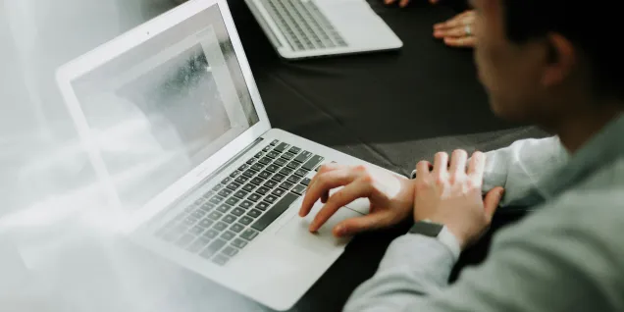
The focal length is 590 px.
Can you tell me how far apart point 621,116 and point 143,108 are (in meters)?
0.54

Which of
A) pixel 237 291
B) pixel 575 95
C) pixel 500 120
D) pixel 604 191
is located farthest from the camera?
pixel 500 120

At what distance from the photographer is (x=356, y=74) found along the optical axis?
103 centimetres

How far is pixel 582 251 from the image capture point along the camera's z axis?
39 centimetres

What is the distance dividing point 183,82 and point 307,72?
30cm

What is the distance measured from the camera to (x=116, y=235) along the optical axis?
2.35 feet

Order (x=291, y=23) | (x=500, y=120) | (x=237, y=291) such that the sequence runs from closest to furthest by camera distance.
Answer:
(x=237, y=291) → (x=500, y=120) → (x=291, y=23)

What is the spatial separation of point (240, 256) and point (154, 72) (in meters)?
0.26

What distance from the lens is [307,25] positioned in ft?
3.65

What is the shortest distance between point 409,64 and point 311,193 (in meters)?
0.45

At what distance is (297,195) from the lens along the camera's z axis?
0.76m

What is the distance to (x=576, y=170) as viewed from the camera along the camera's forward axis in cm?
53

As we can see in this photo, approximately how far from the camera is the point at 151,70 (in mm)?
746

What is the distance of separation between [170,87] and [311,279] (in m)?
0.31

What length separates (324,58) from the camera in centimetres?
106

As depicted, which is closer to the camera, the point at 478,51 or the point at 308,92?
the point at 478,51

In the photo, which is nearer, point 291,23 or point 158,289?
point 158,289

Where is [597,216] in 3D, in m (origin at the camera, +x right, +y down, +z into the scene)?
(0.19, 0.04, 0.40)

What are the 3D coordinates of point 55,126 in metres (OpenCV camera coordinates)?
(-0.37, -0.04, 0.84)

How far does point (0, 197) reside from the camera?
0.80 metres

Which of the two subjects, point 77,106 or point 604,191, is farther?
point 77,106

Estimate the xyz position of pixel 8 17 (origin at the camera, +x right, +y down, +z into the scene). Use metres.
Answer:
(-0.44, -0.20, 0.85)

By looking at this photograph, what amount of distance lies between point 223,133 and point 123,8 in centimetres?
41
